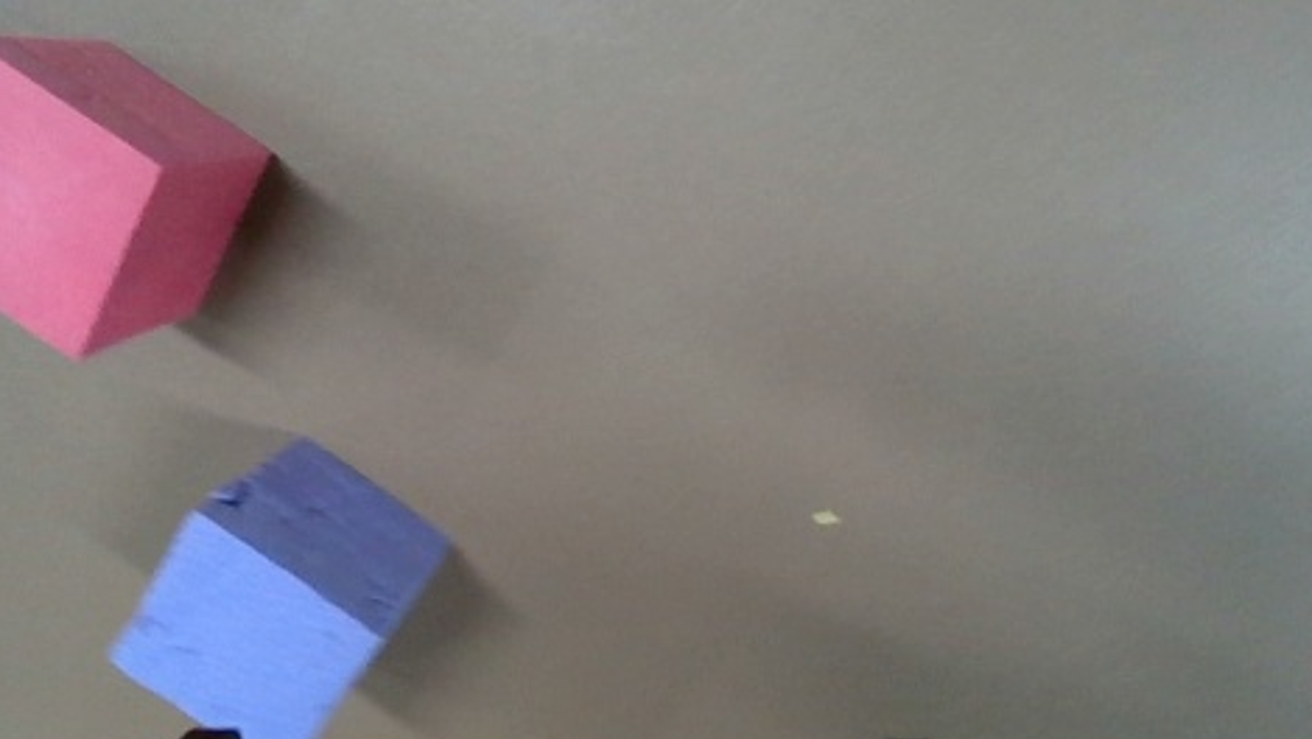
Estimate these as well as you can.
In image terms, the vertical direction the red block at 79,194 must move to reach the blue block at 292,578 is down.
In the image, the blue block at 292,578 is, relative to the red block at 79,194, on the right.
